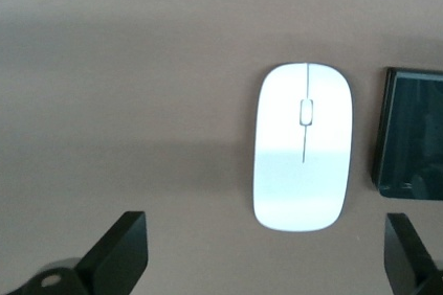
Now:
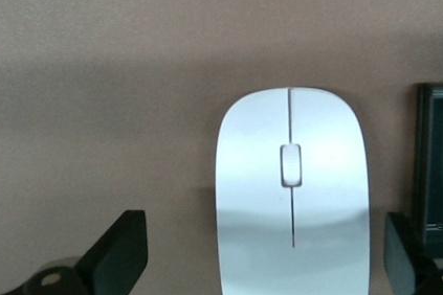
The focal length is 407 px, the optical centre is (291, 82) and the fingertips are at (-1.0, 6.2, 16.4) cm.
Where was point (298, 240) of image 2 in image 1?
[307, 159]
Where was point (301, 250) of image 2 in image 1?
[307, 165]
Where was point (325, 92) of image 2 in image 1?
[330, 68]
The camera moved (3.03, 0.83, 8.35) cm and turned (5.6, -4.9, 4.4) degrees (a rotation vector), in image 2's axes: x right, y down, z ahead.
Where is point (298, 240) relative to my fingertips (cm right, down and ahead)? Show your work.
Same point in image 1: (307, 159)
Lens distortion: small
Corrected for the turn = (307, 159) rotated by (-5.6, 4.9, -4.4) degrees = (350, 199)
Parallax in x = 350 - 298 = 52 px
Pixels from centre = 350 - 291 = 59 px
Depth = (focal length · move right - pixels from centre · move ahead) / parallax = (407 · 3.03 - 59 · 8.35) / 52 = (1233.21 - 492.65) / 52 = 740.56 / 52 = 14.2 cm
Right of the camera = (x - centre x) · depth / focal length = (298 - 291) · 14.2 / 407 = 0.2 cm
Down from the camera = (y - centre y) · depth / focal length = (240 - 82) · 14.2 / 407 = 5.5 cm
From the fingertips = (right, down, depth) - fingertips = (0.2, 5.5, 14.2) - (-1.0, 6.2, 16.4) = (1.2, -0.7, -2.2) cm
Between the fingers? yes
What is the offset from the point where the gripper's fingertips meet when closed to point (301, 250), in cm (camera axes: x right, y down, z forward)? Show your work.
Same point in image 1: (307, 165)
Lens distortion: small
Corrected for the turn = (307, 165) rotated by (-5.6, 4.9, -4.4) degrees = (351, 205)
Parallax in x = 351 - 301 = 50 px
Pixels from centre = 351 - 291 = 60 px
Depth = (focal length · move right - pixels from centre · move ahead) / parallax = (407 · 3.03 - 60 · 8.35) / 50 = (1233.21 - 501) / 50 = 732.21 / 50 = 14.6 cm
Right of the camera = (x - centre x) · depth / focal length = (301 - 291) · 14.6 / 407 = 0.4 cm
Down from the camera = (y - centre y) · depth / focal length = (250 - 82) · 14.6 / 407 = 6.0 cm
From the fingertips = (right, down, depth) - fingertips = (0.4, 6.0, 14.6) - (-1.0, 6.2, 16.4) = (1.4, -0.2, -1.8) cm
Between the fingers? yes
